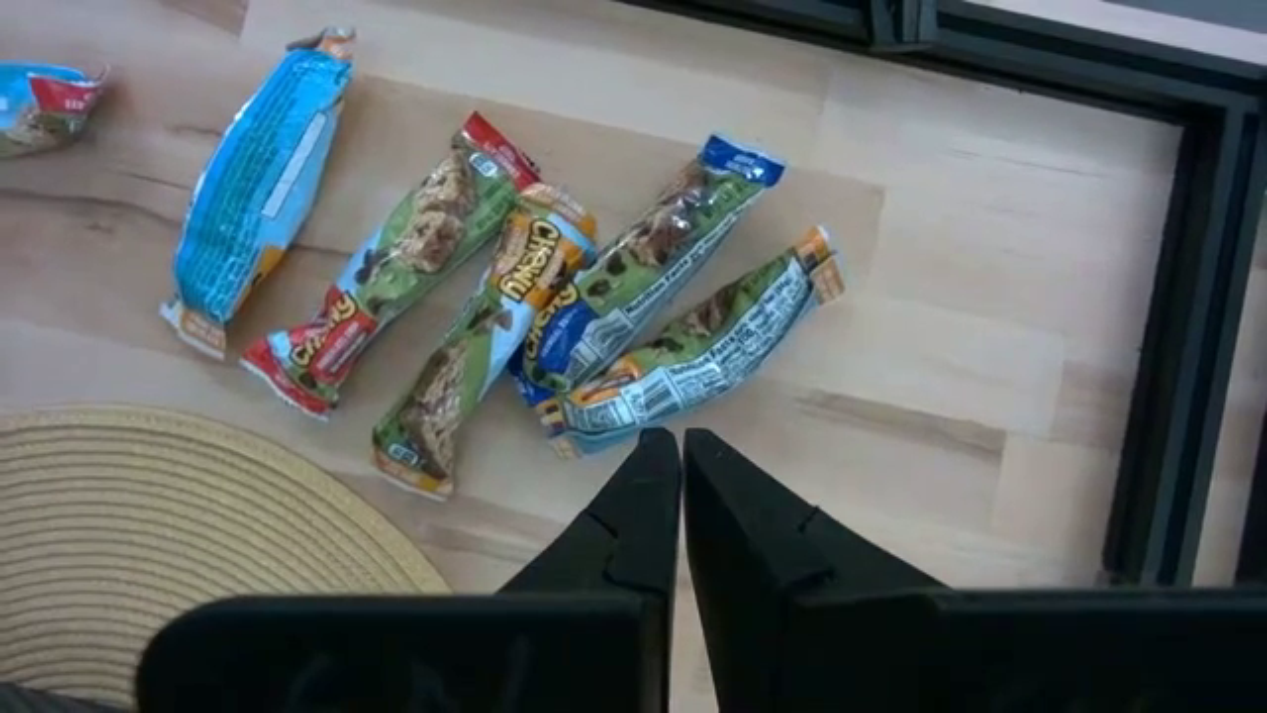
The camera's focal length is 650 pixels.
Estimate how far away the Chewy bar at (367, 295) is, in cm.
25.4
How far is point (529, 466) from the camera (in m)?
0.262
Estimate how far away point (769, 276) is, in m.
0.236
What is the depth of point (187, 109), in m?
0.267
